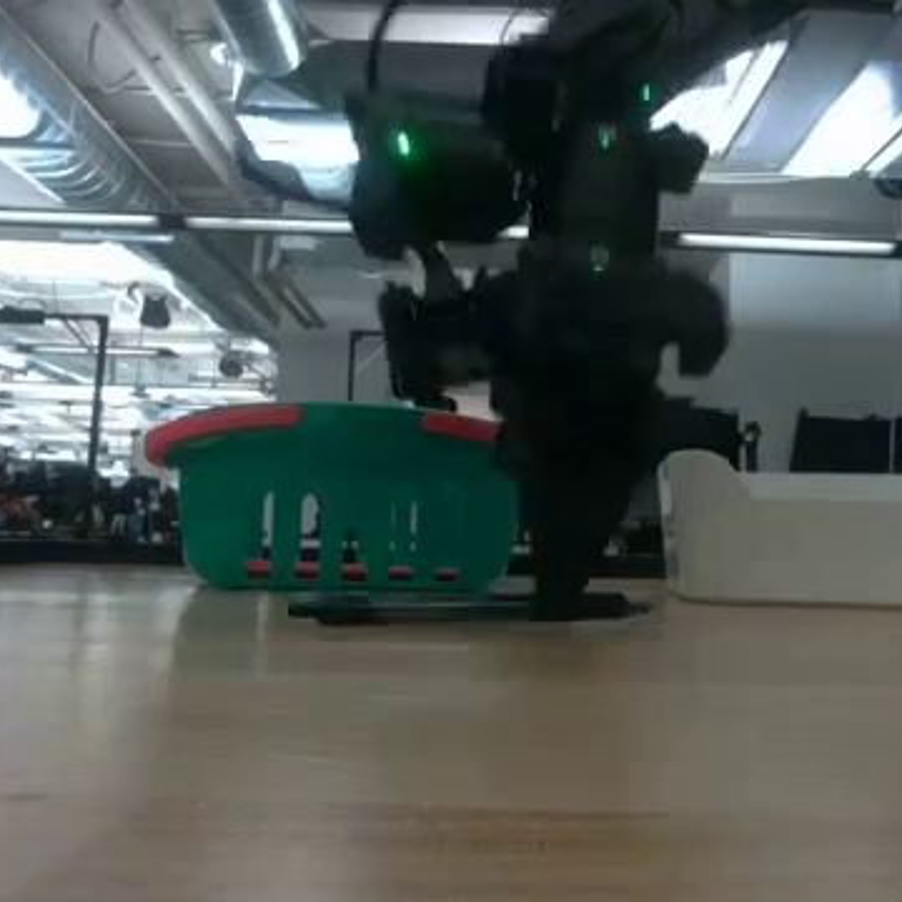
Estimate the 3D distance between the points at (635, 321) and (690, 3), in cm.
18.4
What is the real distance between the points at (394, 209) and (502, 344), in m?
0.08
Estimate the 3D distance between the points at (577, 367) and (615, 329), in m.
0.06
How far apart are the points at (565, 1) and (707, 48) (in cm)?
7.4
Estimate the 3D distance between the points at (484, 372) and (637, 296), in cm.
11.4
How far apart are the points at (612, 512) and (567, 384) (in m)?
0.05
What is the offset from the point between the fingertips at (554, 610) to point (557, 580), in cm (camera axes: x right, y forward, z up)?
0.1, -0.7, 1.3
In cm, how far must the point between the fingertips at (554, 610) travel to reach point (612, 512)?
4.3
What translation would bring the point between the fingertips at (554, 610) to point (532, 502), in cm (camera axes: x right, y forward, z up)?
-0.8, 1.9, 4.0
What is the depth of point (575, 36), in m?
0.33
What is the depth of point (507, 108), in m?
0.35
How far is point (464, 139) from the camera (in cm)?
34.0
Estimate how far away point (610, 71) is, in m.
0.35
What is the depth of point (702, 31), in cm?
34.5
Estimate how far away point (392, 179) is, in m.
0.34
